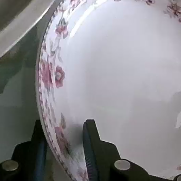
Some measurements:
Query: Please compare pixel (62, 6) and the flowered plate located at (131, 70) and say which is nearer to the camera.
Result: Pixel (62, 6)
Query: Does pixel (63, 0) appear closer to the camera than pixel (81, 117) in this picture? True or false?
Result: True
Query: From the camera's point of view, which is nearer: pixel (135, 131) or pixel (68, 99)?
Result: Pixel (68, 99)
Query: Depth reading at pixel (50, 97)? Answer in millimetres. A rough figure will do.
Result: 113 millimetres
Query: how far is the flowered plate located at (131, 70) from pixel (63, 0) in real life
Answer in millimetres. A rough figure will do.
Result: 73 millimetres
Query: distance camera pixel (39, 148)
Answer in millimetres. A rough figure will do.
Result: 90 millimetres
